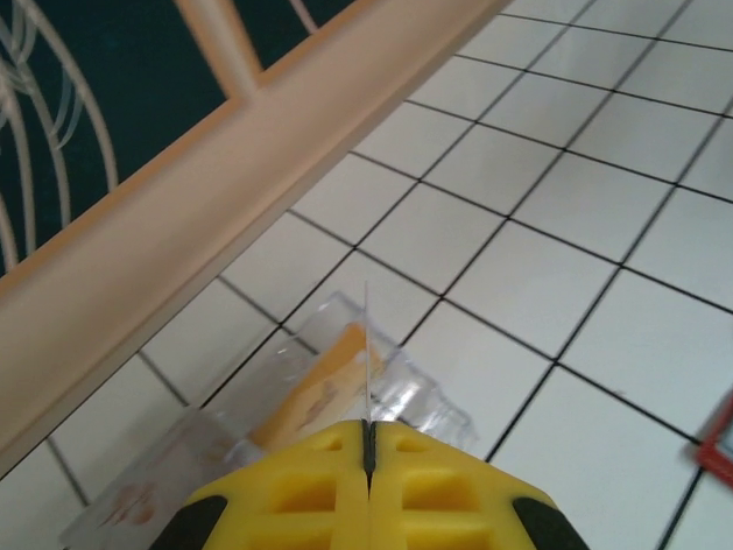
Quick check: how far is the orange card at pixel (x=314, y=393) from the spot at (x=438, y=297)?
16 cm

Determine whether the orange card at pixel (x=314, y=393) is positioned farther from the camera than the spot at (x=256, y=189). Yes or no?
no

i need the depth for the spot at (x=713, y=437)
27 cm

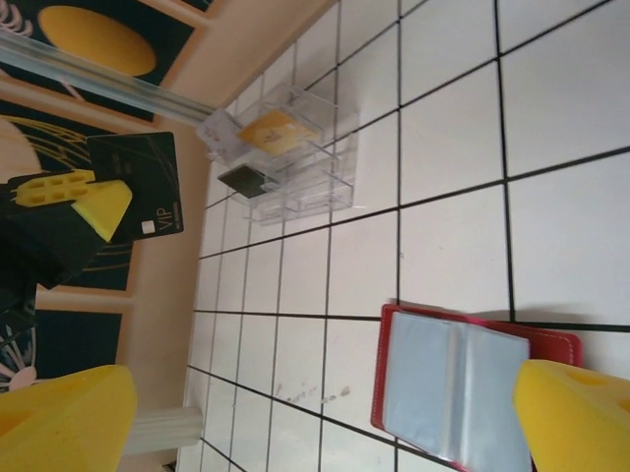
Quick check: how far is the dark credit card marked VIP at pixel (x=138, y=187) from the spot at (x=118, y=343)?
55 cm

Determine whether the spot at (x=325, y=221) is positioned farther from the camera than the dark credit card marked VIP at pixel (x=138, y=187). Yes or no?
yes

i need the depth for the spot at (x=450, y=430)
27 cm

